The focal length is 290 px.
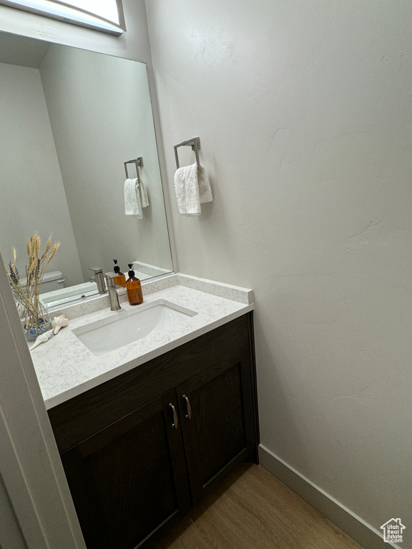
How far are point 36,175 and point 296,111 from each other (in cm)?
105

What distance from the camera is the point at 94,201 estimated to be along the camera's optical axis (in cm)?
138

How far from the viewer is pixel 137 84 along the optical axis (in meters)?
1.44

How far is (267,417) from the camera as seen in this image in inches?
55.3

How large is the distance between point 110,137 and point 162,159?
0.90 feet

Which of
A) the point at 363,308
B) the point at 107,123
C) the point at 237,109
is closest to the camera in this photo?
the point at 363,308

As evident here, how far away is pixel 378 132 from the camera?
31.1 inches

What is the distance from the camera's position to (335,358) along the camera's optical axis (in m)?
1.05

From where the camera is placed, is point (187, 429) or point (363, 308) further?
point (187, 429)

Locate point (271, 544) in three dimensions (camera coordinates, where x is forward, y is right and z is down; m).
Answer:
(1.16, 0.26, 1.09)

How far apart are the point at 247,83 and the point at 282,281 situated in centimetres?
76

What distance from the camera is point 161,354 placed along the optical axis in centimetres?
100

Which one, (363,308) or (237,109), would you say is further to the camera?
(237,109)

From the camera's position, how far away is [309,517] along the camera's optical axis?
4.06ft

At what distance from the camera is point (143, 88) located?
146cm

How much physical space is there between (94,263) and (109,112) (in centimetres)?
74

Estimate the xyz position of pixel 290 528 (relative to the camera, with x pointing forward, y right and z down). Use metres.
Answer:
(1.21, 0.35, 1.07)

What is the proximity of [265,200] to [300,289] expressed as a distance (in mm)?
370

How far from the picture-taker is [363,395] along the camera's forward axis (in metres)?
1.00

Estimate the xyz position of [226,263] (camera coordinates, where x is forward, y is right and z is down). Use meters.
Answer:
(1.38, 0.10, -0.05)

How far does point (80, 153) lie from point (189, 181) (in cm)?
53

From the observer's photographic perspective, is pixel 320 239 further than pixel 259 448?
No

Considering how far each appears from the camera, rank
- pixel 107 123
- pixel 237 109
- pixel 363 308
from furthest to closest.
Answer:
1. pixel 107 123
2. pixel 237 109
3. pixel 363 308
